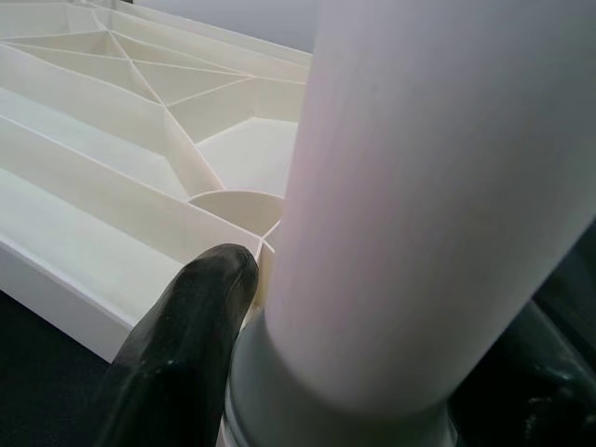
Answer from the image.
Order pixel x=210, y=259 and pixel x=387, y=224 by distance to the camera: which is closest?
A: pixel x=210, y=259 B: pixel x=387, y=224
B: pixel x=387, y=224
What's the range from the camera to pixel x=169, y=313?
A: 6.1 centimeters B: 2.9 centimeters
A: 6.1 centimeters
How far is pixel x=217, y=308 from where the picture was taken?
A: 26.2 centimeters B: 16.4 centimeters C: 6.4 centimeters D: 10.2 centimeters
C: 6.4 centimeters
